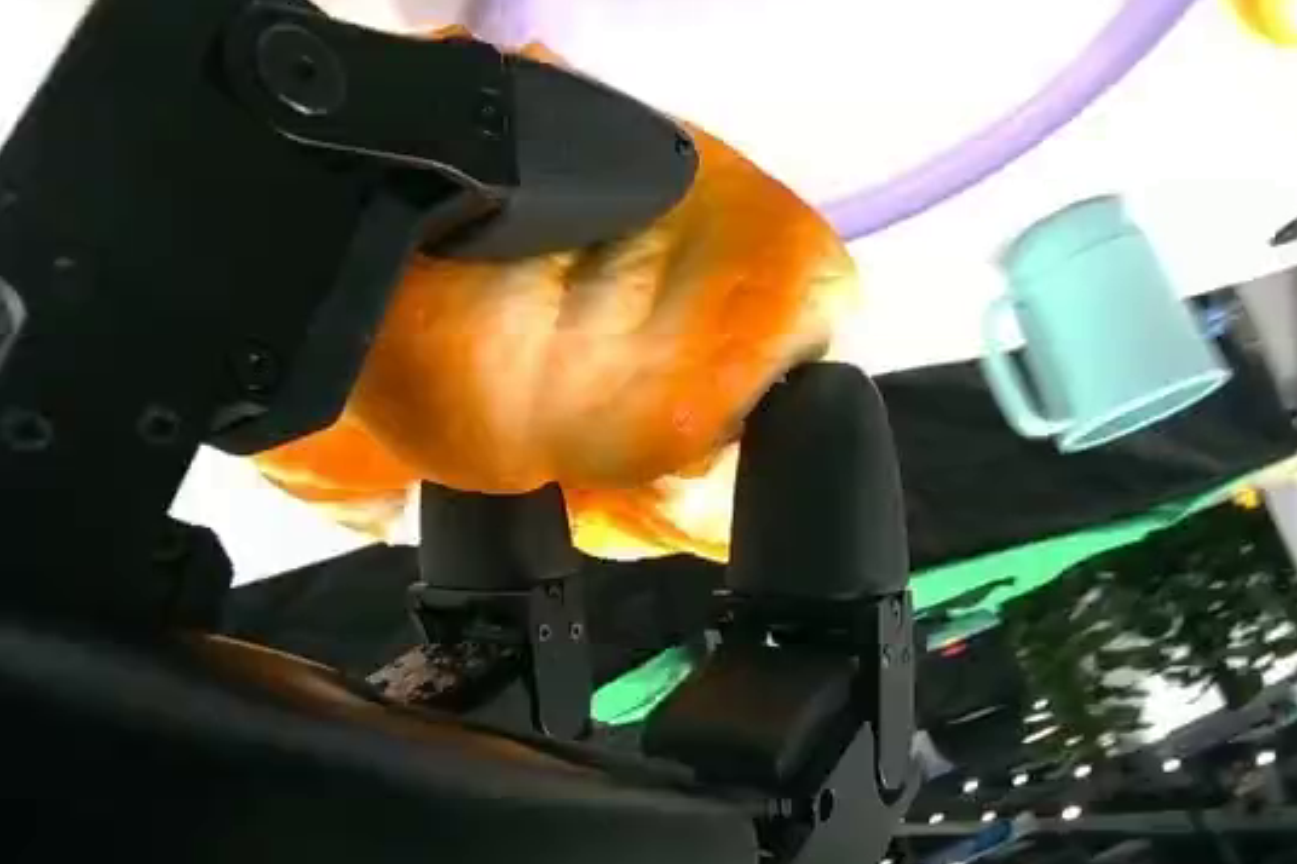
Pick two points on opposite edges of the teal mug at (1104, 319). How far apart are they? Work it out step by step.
Real size ≈ 8.7 cm
Opposite edges: (992, 391), (1167, 280)
Size in the image = √((1167 − 992)² + (391 − 280)²) = 207 px
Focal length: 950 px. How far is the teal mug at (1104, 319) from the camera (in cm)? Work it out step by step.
Depth = focal length × real size / size in the image = 950 × 8.7 / 207 = 39.9 cm
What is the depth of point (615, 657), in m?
0.784
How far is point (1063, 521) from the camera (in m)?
0.942
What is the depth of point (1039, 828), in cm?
495.0
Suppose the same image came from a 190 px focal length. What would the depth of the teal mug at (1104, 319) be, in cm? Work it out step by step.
Depth = focal length × real size / size in the image = 190 × 8.7 / 207 = 8.0 cm
